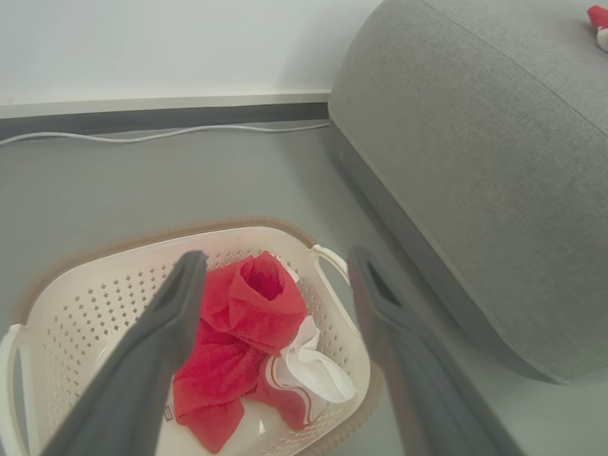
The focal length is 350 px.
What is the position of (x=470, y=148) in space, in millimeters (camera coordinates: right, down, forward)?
(197, -94, 428)

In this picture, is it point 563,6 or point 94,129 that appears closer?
point 563,6

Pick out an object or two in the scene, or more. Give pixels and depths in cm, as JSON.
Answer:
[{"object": "seat", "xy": [507, 139], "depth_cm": 39.1}, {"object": "basket", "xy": [58, 297], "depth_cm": 31.0}, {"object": "clothing", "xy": [247, 334], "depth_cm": 37.5}]

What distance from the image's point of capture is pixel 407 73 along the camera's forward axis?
49.1 centimetres

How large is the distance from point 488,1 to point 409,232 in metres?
0.325

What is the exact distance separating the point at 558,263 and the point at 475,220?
100 millimetres

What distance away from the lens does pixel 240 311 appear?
0.361m

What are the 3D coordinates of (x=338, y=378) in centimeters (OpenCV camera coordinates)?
(3.3, 14.1, 33.1)

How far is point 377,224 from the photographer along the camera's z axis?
67.0 centimetres

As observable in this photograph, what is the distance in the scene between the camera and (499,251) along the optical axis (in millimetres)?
416

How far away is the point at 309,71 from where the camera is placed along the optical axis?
2.443ft

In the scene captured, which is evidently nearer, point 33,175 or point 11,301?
point 11,301

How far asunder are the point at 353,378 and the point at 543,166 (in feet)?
0.940

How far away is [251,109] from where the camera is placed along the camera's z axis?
2.455 ft

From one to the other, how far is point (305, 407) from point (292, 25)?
2.053 ft

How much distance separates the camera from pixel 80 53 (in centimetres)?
52.4

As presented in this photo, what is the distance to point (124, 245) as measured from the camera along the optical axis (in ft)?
1.081

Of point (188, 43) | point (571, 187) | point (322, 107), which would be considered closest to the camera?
point (571, 187)
